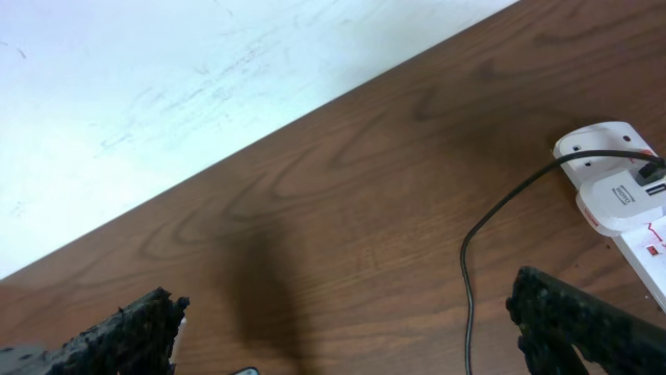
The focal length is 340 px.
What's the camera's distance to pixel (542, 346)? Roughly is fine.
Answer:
8 cm.
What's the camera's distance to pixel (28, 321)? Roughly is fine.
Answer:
68 cm.
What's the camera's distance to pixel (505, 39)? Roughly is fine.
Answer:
43 cm.
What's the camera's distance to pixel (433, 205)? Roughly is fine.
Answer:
40 cm.
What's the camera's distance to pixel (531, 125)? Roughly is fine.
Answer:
38 cm.
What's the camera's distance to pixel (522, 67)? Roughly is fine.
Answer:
41 cm.
